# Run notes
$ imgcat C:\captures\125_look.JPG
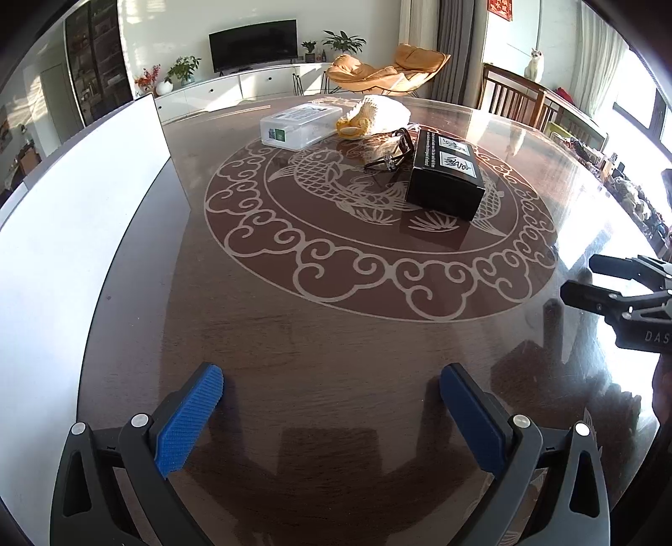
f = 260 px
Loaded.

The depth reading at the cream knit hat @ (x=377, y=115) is 235 millimetres.
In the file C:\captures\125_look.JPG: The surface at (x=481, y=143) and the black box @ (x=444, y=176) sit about 248 millimetres from each other.
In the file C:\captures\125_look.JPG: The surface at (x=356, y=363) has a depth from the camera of 118 millimetres.
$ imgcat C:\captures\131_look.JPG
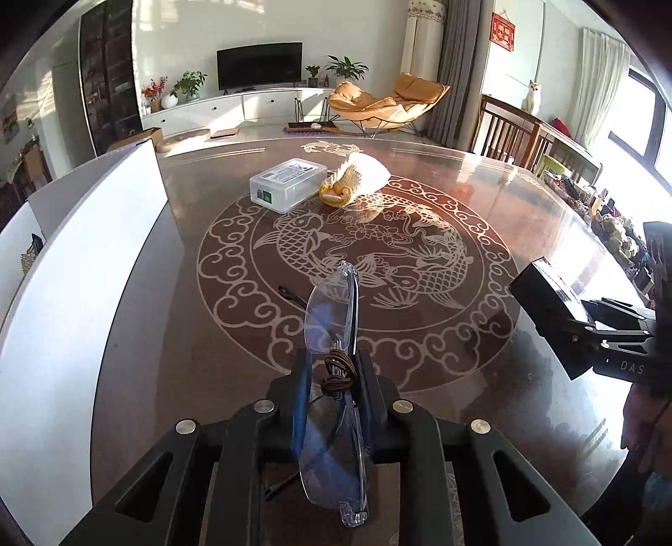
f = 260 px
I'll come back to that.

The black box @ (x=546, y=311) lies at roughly 149 millimetres from the camera.
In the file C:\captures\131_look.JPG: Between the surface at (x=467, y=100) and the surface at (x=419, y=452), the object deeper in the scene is the surface at (x=467, y=100).
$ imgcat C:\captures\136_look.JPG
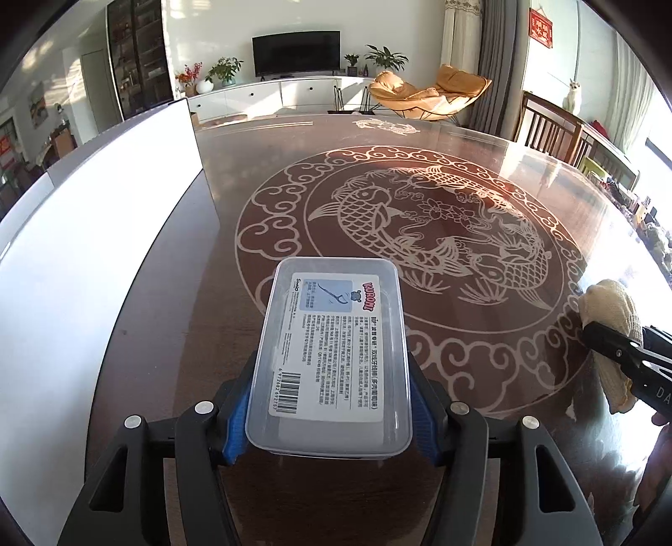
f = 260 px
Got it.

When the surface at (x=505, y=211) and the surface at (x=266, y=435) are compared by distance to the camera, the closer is the surface at (x=266, y=435).
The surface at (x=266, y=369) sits 91 millimetres from the camera.
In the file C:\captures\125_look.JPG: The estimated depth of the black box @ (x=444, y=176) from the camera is 158 millimetres.
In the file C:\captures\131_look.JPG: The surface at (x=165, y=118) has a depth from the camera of 1819 millimetres.
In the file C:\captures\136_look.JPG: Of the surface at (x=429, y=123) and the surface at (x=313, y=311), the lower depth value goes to the surface at (x=313, y=311).
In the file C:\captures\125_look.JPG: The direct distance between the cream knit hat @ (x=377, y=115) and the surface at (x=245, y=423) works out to 301 millimetres.
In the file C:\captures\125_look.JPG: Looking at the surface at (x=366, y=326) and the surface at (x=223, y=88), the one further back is the surface at (x=223, y=88).
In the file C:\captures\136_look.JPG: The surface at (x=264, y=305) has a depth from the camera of 149 millimetres.
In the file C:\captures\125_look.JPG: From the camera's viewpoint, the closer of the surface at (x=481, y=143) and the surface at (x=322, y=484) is the surface at (x=322, y=484).
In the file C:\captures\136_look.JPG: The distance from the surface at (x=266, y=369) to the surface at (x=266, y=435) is 25 millimetres.
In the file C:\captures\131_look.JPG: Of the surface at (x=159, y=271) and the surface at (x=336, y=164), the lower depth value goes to the surface at (x=159, y=271).
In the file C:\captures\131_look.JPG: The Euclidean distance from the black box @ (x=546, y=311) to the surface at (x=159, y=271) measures 348 millimetres.
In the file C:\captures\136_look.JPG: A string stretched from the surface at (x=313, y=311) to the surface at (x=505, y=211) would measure 246 millimetres.
